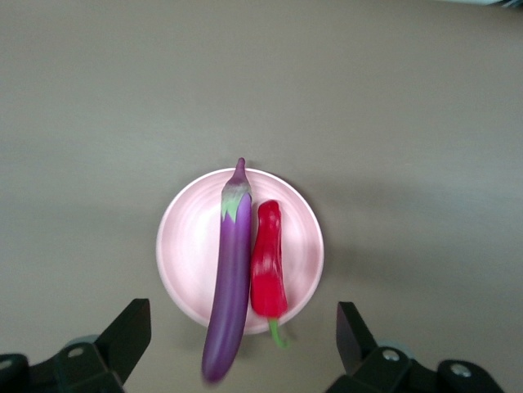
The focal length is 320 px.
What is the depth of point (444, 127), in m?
0.375
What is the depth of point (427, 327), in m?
0.390
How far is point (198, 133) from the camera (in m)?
0.397
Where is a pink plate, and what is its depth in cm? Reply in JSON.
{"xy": [188, 239], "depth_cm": 39.9}
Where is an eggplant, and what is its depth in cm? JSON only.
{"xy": [225, 327], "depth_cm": 34.0}
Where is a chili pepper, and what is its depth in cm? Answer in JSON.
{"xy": [270, 304], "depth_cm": 35.3}
